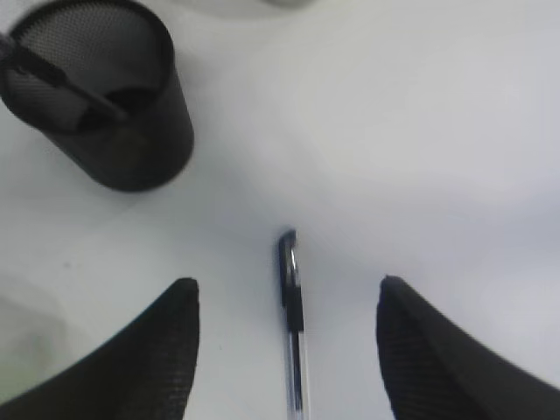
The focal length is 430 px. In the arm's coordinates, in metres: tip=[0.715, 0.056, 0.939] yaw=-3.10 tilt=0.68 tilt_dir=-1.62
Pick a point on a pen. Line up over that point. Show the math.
Pen: pixel (292, 302)
Where the gripper would land: (266, 321)
Error right in the picture ≈ 0.017 m
Error up in the picture ≈ 0.012 m
Picture right, in the arm's axes = (cos(yaw), sin(yaw)) = (cos(-3.10), sin(-3.10)) = (-0.999, -0.042)
Picture up, in the arm's axes = (-sin(yaw), cos(yaw)) = (0.042, -0.999)
Move = error right × picture right + error up × picture up = 0.017 × (-0.999, -0.042) + 0.012 × (0.042, -0.999) = (-0.016, -0.013) m
Goal = tip + move = (0.715, 0.056) + (-0.016, -0.013) = (0.699, 0.043) m
Distance to move = √((-0.016)² + (-0.013)²) = 0.021 m
Lined up before the move (within 0.02 m)? 0.021 ≥ 0.02, so no
